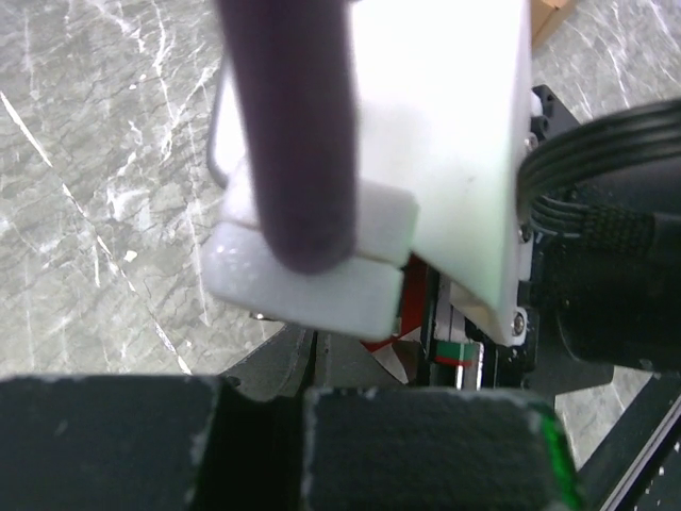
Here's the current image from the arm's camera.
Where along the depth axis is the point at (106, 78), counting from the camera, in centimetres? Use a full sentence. The camera depth at the point at (106, 78) is 27.4cm.
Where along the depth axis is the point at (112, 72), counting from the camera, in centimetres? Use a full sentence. The camera depth at the point at (112, 72) is 27.7cm.
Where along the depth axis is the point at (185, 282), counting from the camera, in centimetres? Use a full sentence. The camera depth at the point at (185, 282) is 23.6cm.
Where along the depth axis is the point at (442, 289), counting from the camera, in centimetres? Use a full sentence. The camera depth at the point at (442, 289) is 9.8cm.
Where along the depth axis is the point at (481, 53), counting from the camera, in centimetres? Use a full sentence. The camera depth at the point at (481, 53) is 5.3cm.
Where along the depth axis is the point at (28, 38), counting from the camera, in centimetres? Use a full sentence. The camera depth at the point at (28, 38) is 27.4cm.
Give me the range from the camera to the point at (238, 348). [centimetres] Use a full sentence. The point at (238, 348) lies at roughly 22.8cm from the camera.
